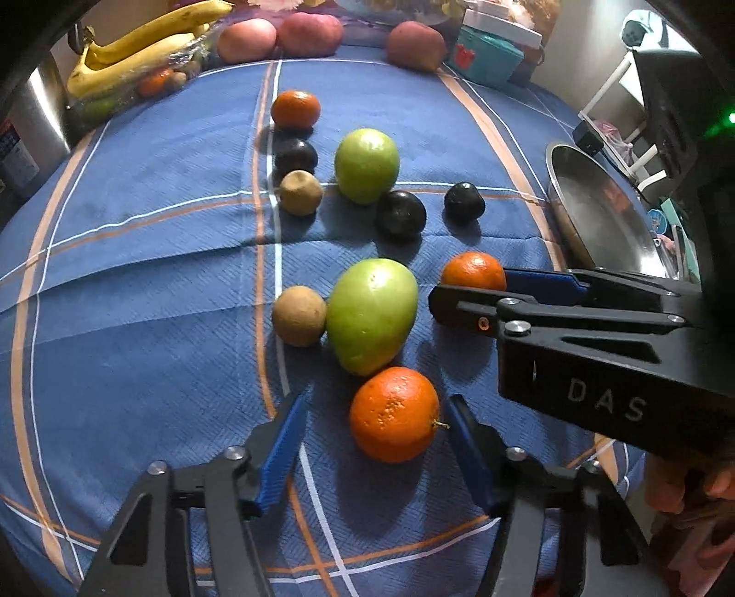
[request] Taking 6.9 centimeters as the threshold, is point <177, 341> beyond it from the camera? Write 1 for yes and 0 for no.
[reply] 1
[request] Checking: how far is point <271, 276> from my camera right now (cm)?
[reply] Point <271, 276> sits about 13.6 centimeters away.
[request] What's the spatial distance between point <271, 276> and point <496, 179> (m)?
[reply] Around 0.189 meters, point to point.
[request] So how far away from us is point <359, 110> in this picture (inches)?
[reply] Maybe 7.5 inches.
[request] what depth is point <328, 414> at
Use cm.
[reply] Its depth is about 12.3 centimeters.
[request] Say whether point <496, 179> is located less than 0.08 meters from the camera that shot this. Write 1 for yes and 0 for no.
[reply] 0
